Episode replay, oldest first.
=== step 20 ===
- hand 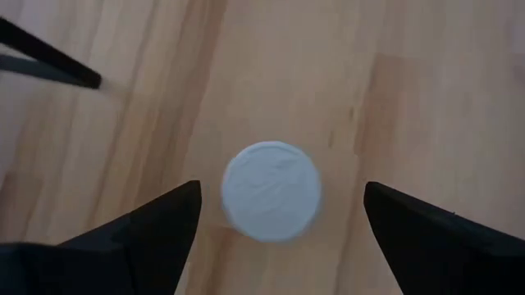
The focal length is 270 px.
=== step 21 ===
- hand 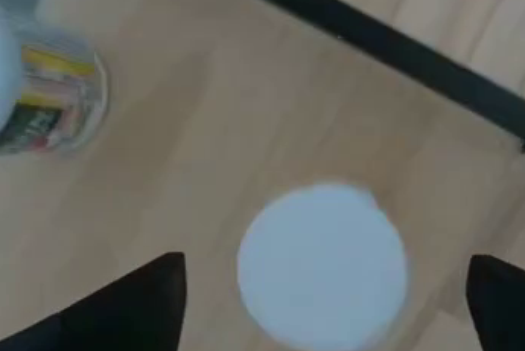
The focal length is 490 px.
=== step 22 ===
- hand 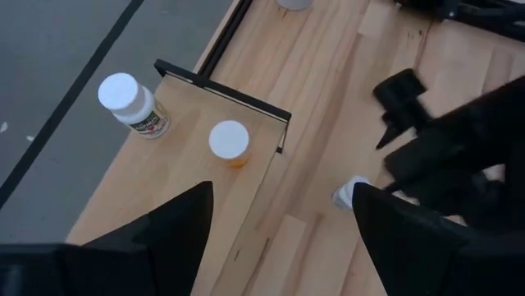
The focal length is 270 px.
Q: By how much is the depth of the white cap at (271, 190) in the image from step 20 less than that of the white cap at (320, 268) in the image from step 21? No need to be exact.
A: 3 cm
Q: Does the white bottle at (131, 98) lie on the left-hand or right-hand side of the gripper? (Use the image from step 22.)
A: Left
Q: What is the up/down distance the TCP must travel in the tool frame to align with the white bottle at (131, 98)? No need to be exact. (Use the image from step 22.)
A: Up by 1 cm
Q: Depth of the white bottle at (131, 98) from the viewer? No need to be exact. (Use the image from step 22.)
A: 28 cm
